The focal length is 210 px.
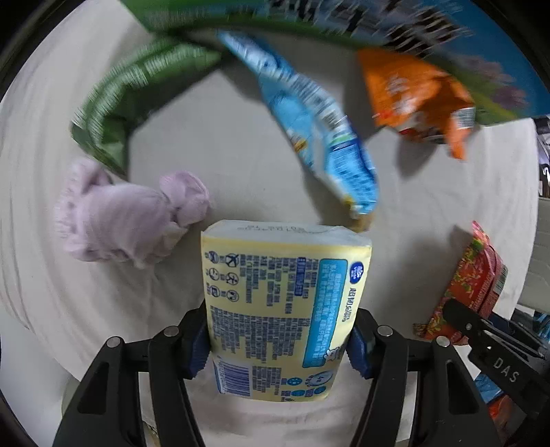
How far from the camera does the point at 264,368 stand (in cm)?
8.6

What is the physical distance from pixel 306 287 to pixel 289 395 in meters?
0.067

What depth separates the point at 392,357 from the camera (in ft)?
0.202

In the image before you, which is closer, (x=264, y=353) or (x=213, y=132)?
(x=264, y=353)

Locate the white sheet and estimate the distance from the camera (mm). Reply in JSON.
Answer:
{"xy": [223, 144], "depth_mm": 112}

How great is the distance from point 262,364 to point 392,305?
0.083 metres

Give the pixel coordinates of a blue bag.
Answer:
[316,127]

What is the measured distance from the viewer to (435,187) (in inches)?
4.11

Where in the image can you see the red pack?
[471, 286]

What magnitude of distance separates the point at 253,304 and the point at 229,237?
2.8cm

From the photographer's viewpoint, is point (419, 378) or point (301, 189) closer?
point (419, 378)

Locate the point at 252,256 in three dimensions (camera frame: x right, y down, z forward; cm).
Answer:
(-0.9, 0.8, 7.6)

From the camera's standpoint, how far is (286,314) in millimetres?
80

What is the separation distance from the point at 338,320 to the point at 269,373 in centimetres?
4.3

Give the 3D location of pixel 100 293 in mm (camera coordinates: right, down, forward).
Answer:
(-148, 50, 126)

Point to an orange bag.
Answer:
[415, 92]

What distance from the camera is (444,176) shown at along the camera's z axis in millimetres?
104

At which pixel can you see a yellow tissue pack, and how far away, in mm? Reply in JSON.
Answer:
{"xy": [282, 309], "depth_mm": 79}

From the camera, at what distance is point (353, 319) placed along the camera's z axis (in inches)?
3.28

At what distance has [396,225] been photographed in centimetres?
10.7

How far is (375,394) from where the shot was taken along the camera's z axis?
0.046 m

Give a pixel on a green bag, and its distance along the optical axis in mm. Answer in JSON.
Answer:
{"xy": [120, 99], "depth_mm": 87}
